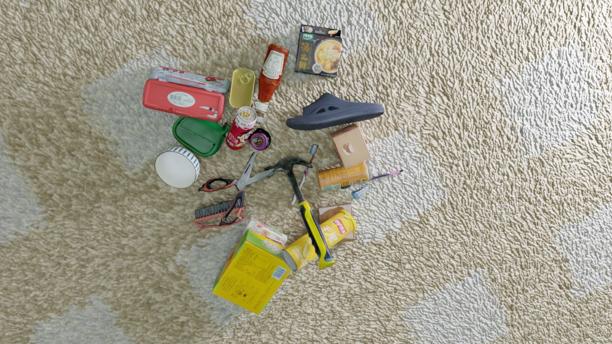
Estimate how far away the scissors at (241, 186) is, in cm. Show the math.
Edge pixels: (194, 221), (275, 172)
Physical size across the view ≈ 26.0 cm
Apparent size = sqrt((275 - 194)^2 + (221 - 172)^2) = 95 px
Focal length ≈ 440 px
Distance = focal length * physical size / apparent size = 440 * 26.0 / 95 = 120.4 cm
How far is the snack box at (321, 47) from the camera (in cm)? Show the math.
Edge pixels: (322, 27), (316, 75)
Physical size across the view ≈ 12.8 cm
Apparent size = sqrt((322 - 316)^2 + (75 - 27)^2) = 48 px
Distance = focal length * physical size / apparent size = 440 * 12.8 / 48 = 117.3 cm
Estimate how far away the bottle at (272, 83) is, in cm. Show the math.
Edge pixels: (280, 45), (256, 120)
Physical size across the view ≈ 20.8 cm
Apparent size = sqrt((280 - 256)^2 + (120 - 45)^2) = 79 px
Distance = focal length * physical size / apparent size = 440 * 20.8 / 79 = 115.8 cm
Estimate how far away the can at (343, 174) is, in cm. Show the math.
Edge pixels: (318, 182), (368, 171)
Physical size across the view ≈ 14.4 cm
Apparent size = sqrt((368 - 318)^2 + (182 - 171)^2) = 51 px
Distance = focal length * physical size / apparent size = 440 * 14.4 / 51 = 124.2 cm
